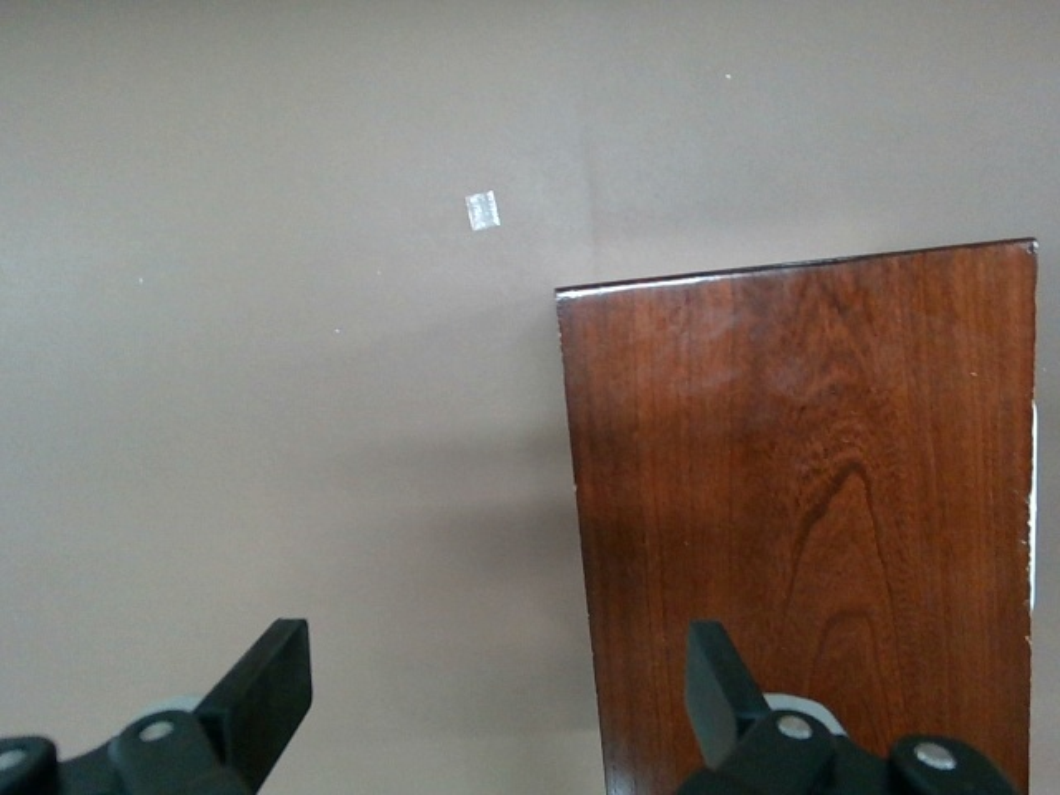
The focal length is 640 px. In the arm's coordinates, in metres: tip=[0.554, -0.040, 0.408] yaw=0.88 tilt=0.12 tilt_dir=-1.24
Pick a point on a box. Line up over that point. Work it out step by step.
Box: at (795, 499)
Where the gripper would land: (552, 386)
Offset right in the image ≈ 0.145 m
Offset up in the image ≈ -0.033 m
Image right, in the arm's axes = (cos(yaw), sin(yaw)) = (cos(0.88), sin(0.88)) = (0.637, 0.771)
Image up, in the arm's axes = (-sin(yaw), cos(yaw)) = (-0.771, 0.637)
Move = offset right × image right + offset up × image up = 0.145 × (0.637, 0.771) + (-0.033) × (-0.771, 0.637) = (0.118, 0.091) m
Goal = tip + move = (0.554, -0.040) + (0.118, 0.091) = (0.672, 0.051) m
Distance to move = √(0.118² + 0.091²) = 0.149 m
Lined up already (within 0.02 m)? 0.149 ≥ 0.02, so no
